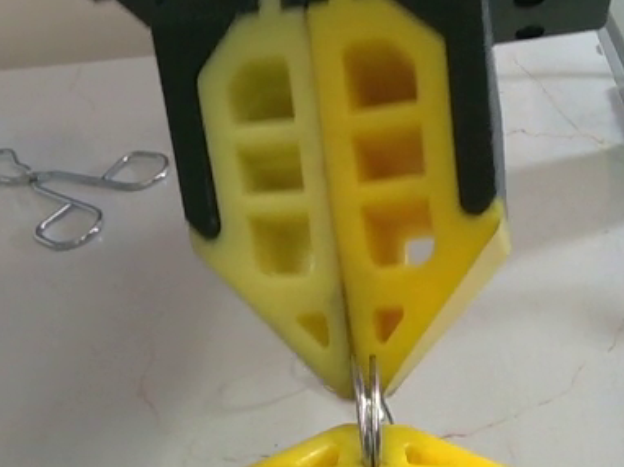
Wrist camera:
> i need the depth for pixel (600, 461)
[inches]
Pixel (600, 461) sits about 9.4 inches away.
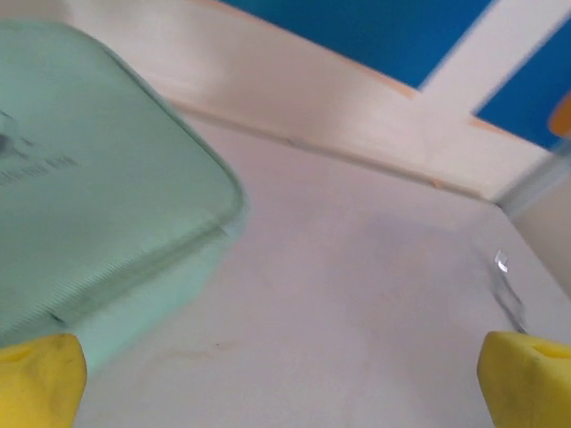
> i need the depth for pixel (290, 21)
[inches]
Pixel (290, 21) sits about 18.7 inches away.
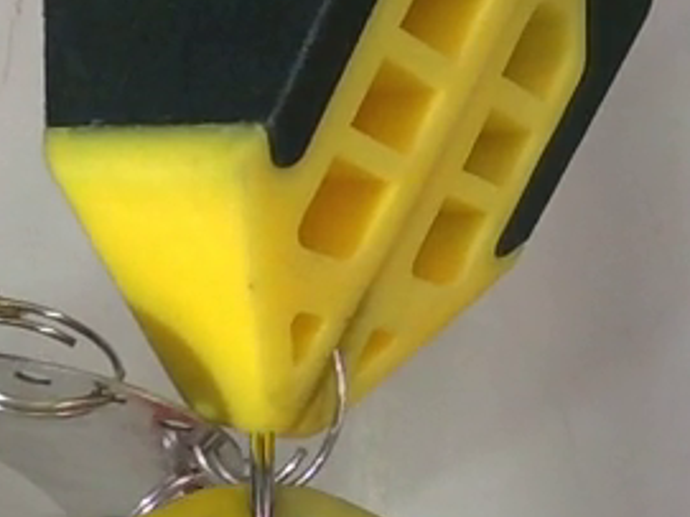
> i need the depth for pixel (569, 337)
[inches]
Pixel (569, 337) sits about 13.4 inches away.
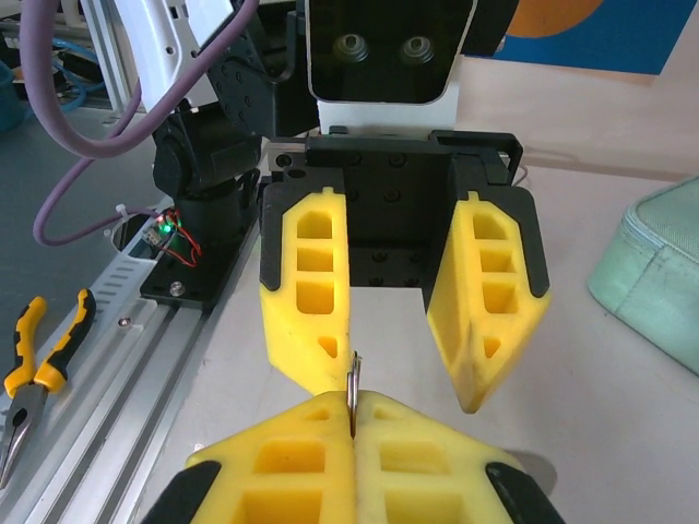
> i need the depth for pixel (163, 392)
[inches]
Pixel (163, 392) sits about 12.4 inches away.
